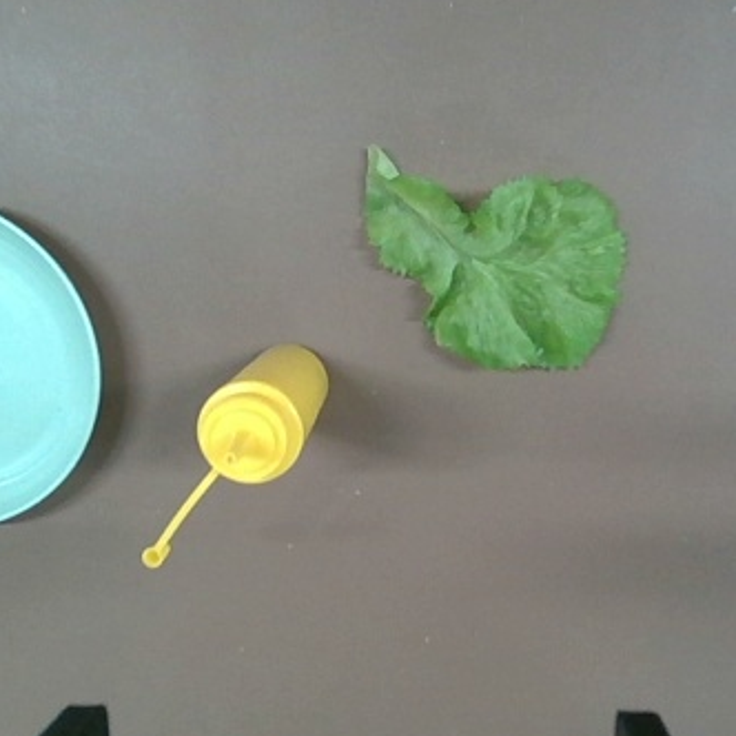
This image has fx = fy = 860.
1. Q: how far are the fingertips from the yellow squeeze bottle?
Around 23 centimeters
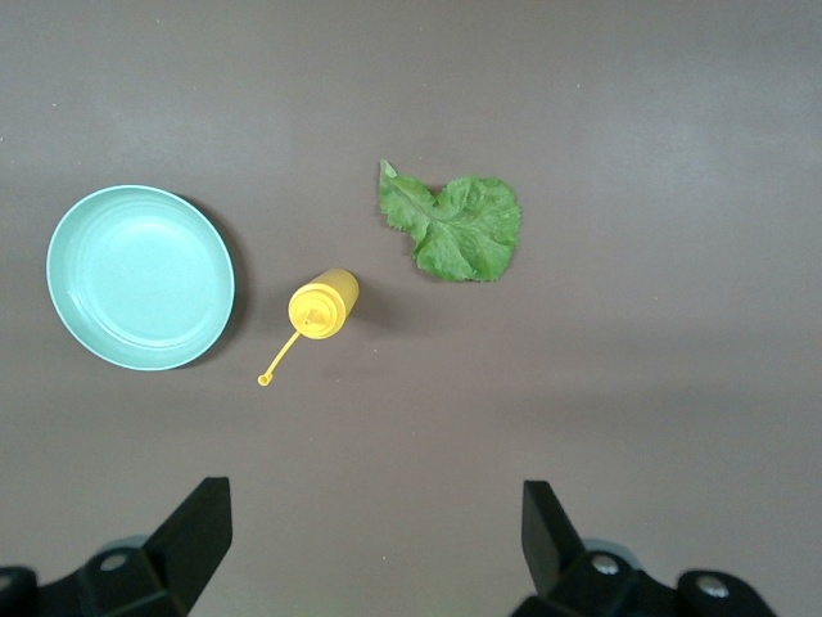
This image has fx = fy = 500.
2. Q: how far are the fingertips from the green lettuce leaf?
Around 40 centimeters
